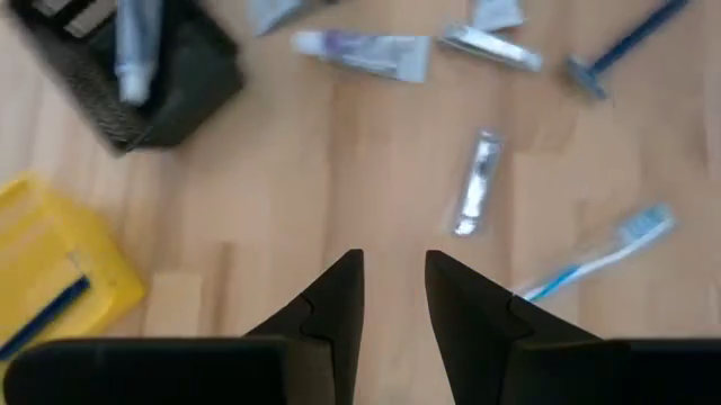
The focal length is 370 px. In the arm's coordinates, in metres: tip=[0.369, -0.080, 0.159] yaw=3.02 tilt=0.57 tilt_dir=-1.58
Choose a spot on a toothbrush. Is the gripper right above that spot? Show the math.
Toothbrush: pixel (651, 223)
Going straight down, the gripper lands at: (395, 278)
Gap right in the image ≈ 0.182 m
Gap up in the image ≈ 0.036 m
Image right, in the arm's axes = (cos(yaw), sin(yaw)) = (cos(3.02), sin(3.02)) = (-0.993, 0.121)
Image up, in the arm's axes = (-sin(yaw), cos(yaw)) = (-0.121, -0.993)
Move = gap right × image right + gap up × image up = 0.182 × (-0.993, 0.121) + 0.036 × (-0.121, -0.993) = (-0.185, -0.014) m
Goal = tip + move = (0.369, -0.080) + (-0.185, -0.014) = (0.184, -0.094) m
Length of the move = √((-0.185)² + (-0.014)²) = 0.186 m
Lined up (within 0.02 m)? 0.186 ≥ 0.02, so no
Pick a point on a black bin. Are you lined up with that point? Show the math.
Black bin: pixel (169, 122)
Going straight down, the gripper lands at: (395, 278)
Gap right in the image ≈ -0.154 m
Gap up in the image ≈ 0.106 m
Image right, in the arm's axes = (cos(yaw), sin(yaw)) = (cos(3.02), sin(3.02)) = (-0.993, 0.121)
Image up, in the arm's axes = (-sin(yaw), cos(yaw)) = (-0.121, -0.993)
Move = gap right × image right + gap up × image up = -0.154 × (-0.993, 0.121) + 0.106 × (-0.121, -0.993) = (0.140, -0.124) m
Goal = tip + move = (0.369, -0.080) + (0.140, -0.124) = (0.509, -0.204) m
Length of the move = √(0.140² + (-0.124)²) = 0.187 m
Lined up (within 0.02 m)? 0.187 ≥ 0.02, so no
